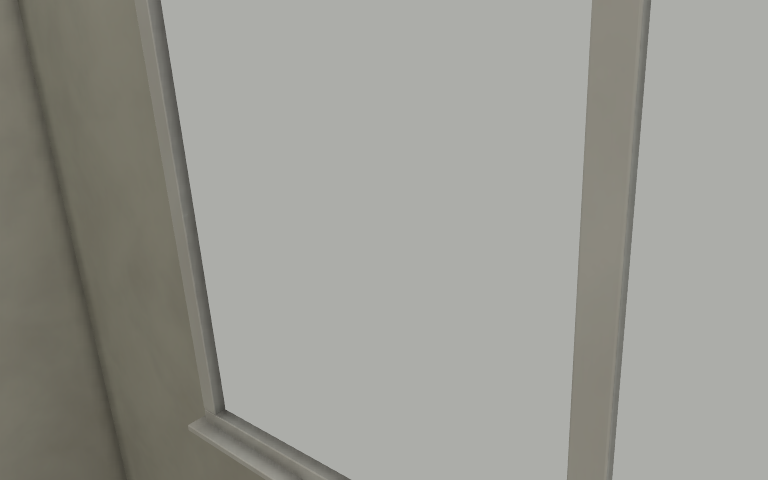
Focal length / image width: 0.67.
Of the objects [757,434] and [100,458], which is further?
[100,458]

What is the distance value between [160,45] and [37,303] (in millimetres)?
840

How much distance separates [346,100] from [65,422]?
129.6 cm

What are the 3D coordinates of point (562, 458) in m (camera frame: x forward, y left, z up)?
(0.580, -0.199, -0.243)

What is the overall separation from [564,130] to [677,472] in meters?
0.347

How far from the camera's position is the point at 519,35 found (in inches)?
19.39

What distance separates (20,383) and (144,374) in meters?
0.327

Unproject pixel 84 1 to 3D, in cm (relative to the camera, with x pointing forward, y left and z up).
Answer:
(100.5, 57.9, 46.1)

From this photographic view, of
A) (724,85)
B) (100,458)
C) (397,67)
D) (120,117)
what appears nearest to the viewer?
(724,85)

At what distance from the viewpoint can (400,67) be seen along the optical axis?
0.585m

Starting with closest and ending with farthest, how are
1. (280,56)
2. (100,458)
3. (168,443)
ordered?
(280,56), (168,443), (100,458)

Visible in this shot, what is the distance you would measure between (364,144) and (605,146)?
0.295 meters

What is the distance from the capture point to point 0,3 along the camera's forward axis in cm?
117.4

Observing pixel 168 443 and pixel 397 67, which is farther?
pixel 168 443

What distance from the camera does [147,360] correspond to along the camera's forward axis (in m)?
1.246

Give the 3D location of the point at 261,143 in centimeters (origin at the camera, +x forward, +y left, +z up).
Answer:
(76.9, 18.1, 14.3)

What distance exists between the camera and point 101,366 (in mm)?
1456

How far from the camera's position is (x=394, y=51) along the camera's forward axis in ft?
1.917

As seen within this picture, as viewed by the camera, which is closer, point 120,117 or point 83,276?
point 120,117

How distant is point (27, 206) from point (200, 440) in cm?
70.8

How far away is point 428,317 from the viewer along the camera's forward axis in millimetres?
651

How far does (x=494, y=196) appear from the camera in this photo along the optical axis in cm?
55.1

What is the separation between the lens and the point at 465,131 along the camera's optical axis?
1.816ft
